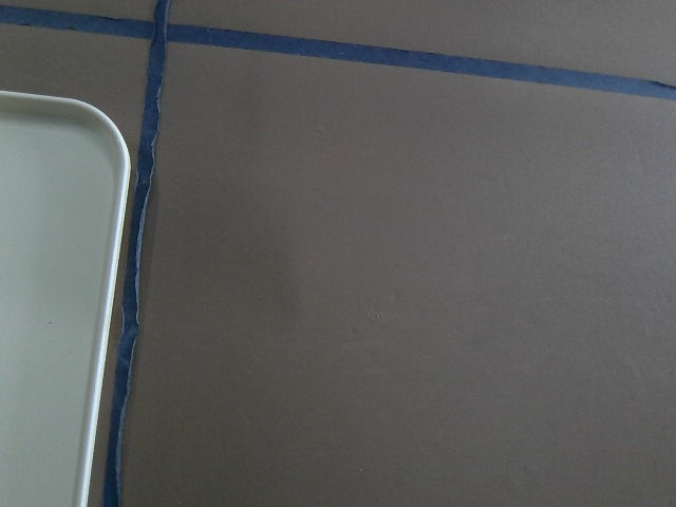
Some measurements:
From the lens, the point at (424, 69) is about 28.3 cm away.
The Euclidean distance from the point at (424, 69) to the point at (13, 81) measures 22.6 cm.
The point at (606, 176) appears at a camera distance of 29.0 cm.
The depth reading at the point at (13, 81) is 26.3 cm.
